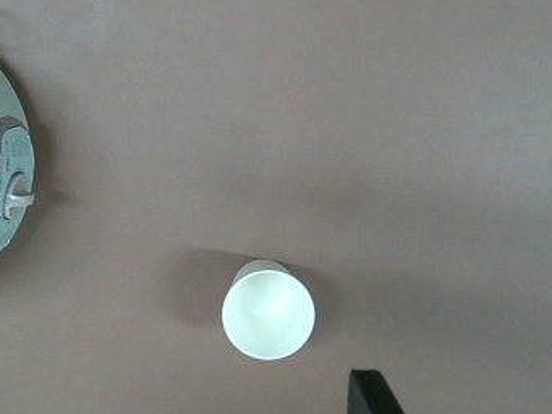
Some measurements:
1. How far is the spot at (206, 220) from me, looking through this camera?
601 mm
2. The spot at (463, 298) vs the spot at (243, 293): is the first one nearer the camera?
nope
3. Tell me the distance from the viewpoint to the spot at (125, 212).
593 mm
